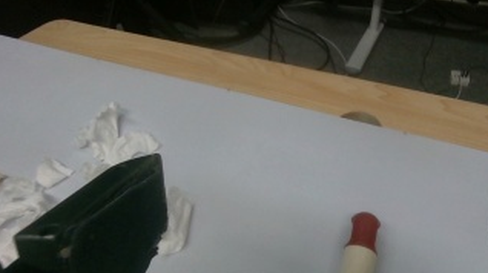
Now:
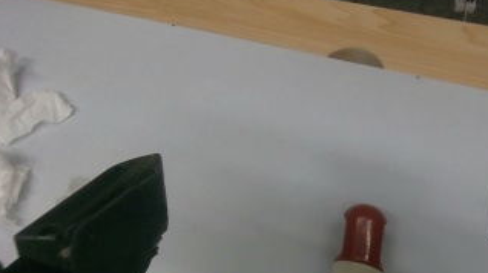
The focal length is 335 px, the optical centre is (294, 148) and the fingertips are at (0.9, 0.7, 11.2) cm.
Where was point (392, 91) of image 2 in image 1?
[386, 142]
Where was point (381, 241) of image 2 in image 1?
[376, 236]
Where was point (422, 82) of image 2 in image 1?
[409, 136]
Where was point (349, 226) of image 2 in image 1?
[354, 225]
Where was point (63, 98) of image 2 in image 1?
[152, 137]
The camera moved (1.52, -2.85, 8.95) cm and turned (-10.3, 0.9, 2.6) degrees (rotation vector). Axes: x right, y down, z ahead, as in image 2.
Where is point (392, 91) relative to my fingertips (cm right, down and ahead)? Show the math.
In image 1: (386, 142)
Lens distortion: small
With the camera's turn undone = (386, 142) rotated by (10.3, -0.9, -2.6) degrees = (380, 77)
Parallax in y = 77 - 91 = -14 px
Pixels from centre = 77 - 148 = -71 px
Depth = (focal length * move down - pixels from centre * move ahead) / parallax = (335 * (-2.85) - (-71) * 8.95) / (-14) = (-954.75 - (-635.45)) / (-14) = -319.3 / (-14) = 22.8 cm
Right of the camera = (x - centre x) * depth / focal length = (392 - 294) * 22.8 / 335 = 6.7 cm
Down from the camera = (y - centre y) * depth / focal length = (91 - 148) * 22.8 / 335 = -3.9 cm
Offset = (right, down, depth) - fingertips = (6.7, -3.9, 22.8) - (0.9, 0.7, 11.2) = (5.8, -4.6, 11.6) cm
Would the fingertips close on that exact spot? no
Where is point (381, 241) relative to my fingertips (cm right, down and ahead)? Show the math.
In image 1: (376, 236)
Lens distortion: small
With the camera's turn undone = (376, 236) rotated by (10.3, -0.9, -2.6) degrees = (371, 170)
Parallax in y = 170 - 241 = -71 px
Pixels from centre = 170 - 148 = 22 px
Depth = (focal length * move down - pixels from centre * move ahead) / parallax = (335 * (-2.85) - 22 * 8.95) / (-71) = (-954.75 - 196.9) / (-71) = -1151.65 / (-71) = 16.2 cm
Right of the camera = (x - centre x) * depth / focal length = (381 - 294) * 16.2 / 335 = 4.2 cm
Down from the camera = (y - centre y) * depth / focal length = (241 - 148) * 16.2 / 335 = 4.5 cm
Offset = (right, down, depth) - fingertips = (4.2, 4.5, 16.2) - (0.9, 0.7, 11.2) = (3.3, 3.8, 5.0) cm
Would the fingertips close on that exact spot? no
